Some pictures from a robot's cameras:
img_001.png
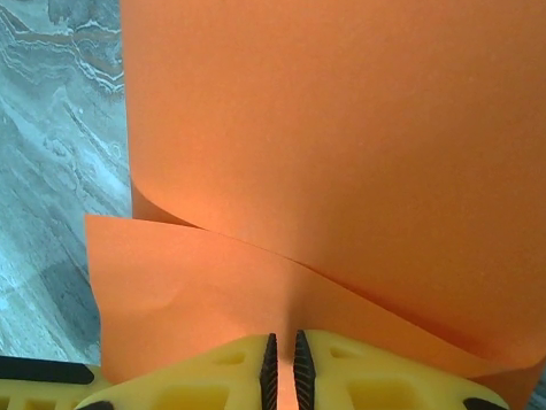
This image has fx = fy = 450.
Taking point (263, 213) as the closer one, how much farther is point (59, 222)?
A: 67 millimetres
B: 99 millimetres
A
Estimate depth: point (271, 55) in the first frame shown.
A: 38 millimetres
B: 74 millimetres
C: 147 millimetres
B
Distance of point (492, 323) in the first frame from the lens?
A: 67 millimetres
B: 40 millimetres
A
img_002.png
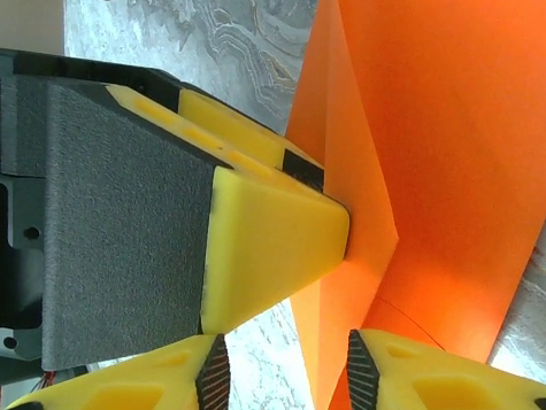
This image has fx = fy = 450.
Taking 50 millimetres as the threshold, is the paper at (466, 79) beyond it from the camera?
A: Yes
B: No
A
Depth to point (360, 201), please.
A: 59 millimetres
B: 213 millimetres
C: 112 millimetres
C
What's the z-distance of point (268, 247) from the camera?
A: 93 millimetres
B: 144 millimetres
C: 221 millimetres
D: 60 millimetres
A
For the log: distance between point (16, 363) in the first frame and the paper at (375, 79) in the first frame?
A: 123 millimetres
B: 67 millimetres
A
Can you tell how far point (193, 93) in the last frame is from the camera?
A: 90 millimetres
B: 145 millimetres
B
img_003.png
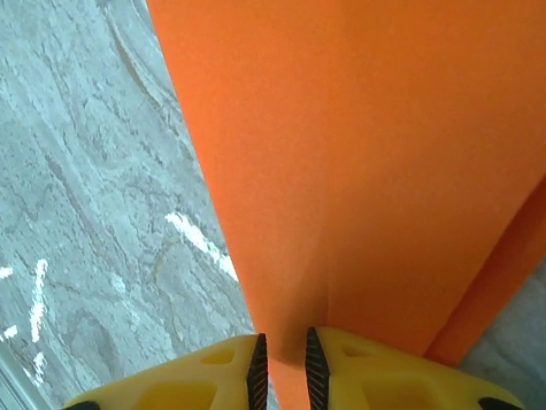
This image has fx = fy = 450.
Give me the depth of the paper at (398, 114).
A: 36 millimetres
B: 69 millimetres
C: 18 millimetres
B
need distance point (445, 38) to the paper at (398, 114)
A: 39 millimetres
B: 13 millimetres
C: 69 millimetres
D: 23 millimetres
B
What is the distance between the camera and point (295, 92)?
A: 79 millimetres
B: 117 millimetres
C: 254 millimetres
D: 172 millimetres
A
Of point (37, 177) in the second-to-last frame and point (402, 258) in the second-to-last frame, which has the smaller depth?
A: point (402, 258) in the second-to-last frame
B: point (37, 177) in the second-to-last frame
B
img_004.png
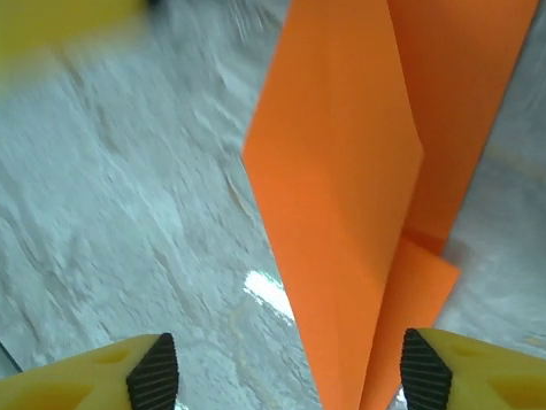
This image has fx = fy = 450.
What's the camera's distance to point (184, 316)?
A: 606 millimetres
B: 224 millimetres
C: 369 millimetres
B
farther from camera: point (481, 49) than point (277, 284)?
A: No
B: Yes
A
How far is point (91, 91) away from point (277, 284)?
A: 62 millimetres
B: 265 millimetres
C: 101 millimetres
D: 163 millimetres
D
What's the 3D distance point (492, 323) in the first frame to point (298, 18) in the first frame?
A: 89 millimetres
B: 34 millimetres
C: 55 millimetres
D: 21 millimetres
C
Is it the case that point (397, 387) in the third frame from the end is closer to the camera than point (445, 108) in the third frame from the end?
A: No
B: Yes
B
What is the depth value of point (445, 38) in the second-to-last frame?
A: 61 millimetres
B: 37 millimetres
A
